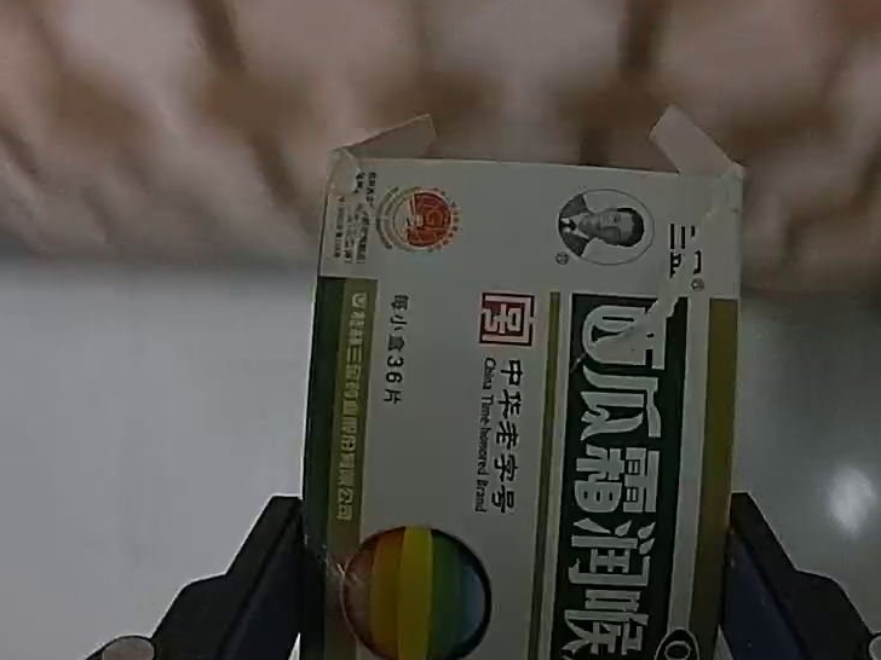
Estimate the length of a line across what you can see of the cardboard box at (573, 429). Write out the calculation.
Real span ≈ 6.4 cm
Endpoints: (308, 418), (732, 436)
Apparent span = √((732 - 308)² + (436 - 418)²) = 424 px
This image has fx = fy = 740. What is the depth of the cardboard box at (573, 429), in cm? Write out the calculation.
Depth = focal length · real span / apparent span = 740 · 6.4 / 424 = 11.2 cm
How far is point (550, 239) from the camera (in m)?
0.111
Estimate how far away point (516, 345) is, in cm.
10.9
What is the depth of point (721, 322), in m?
0.109
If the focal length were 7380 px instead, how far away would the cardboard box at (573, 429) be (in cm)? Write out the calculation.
Depth = focal length · real span / apparent span = 7380 · 6.4 / 424 = 111.4 cm
